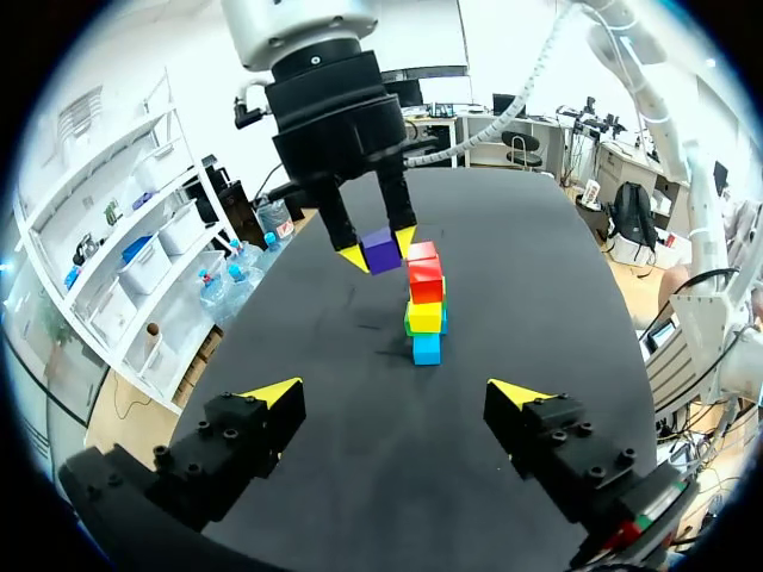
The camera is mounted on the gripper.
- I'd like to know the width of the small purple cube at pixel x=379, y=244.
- 0.03 m
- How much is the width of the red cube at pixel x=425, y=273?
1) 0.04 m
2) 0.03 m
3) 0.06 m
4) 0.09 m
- 2) 0.03 m
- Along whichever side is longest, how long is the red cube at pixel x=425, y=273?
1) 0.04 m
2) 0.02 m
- 1) 0.04 m
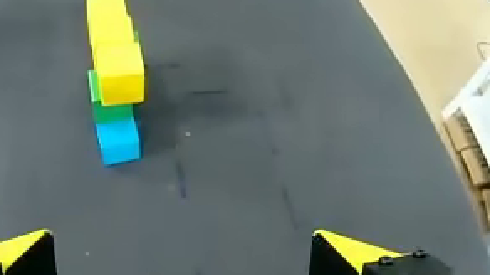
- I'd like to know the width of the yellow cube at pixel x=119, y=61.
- 0.03 m
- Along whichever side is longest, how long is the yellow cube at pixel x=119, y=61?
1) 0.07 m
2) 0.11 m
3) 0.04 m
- 3) 0.04 m
